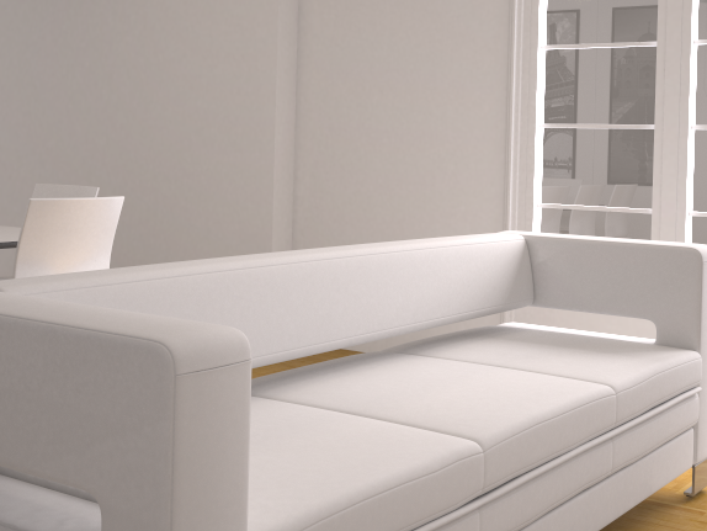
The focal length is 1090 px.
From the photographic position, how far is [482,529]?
2.45 metres

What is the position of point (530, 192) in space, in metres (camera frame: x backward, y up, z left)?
(-5.59, 0.37, -0.91)

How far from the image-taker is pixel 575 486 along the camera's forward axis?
2.85m

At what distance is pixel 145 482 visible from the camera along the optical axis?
168 cm

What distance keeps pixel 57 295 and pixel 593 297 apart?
214 cm

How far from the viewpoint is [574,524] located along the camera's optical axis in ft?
9.47

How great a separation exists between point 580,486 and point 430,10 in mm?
3567

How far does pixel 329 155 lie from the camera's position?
20.8 feet

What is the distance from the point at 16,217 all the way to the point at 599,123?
430cm

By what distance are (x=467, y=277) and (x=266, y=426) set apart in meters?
1.30

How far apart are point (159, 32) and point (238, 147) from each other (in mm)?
983

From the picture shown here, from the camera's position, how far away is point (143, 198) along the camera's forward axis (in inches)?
275

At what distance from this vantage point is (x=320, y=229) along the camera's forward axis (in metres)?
6.40

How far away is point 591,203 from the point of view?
545 centimetres

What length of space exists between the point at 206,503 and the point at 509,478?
3.32 feet

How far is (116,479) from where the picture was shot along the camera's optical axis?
1.72 metres

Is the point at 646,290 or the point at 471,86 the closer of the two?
the point at 646,290

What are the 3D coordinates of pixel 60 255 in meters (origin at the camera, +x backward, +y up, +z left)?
(-4.38, 0.04, 1.16)

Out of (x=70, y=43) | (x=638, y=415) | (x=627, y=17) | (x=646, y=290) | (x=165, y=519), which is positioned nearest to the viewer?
(x=165, y=519)

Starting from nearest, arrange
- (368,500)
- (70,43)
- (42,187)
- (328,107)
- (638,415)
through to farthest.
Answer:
1. (368,500)
2. (638,415)
3. (42,187)
4. (328,107)
5. (70,43)

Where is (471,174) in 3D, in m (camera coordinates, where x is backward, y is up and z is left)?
(-5.79, 0.49, -0.63)

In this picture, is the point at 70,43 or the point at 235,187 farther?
the point at 70,43

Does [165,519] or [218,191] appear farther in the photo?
[218,191]
